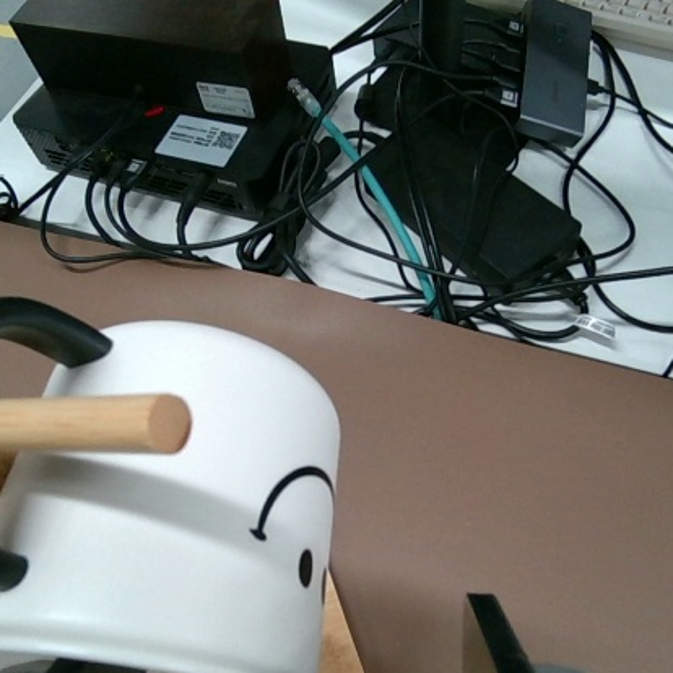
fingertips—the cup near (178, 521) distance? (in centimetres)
5.2 centimetres, roughly.
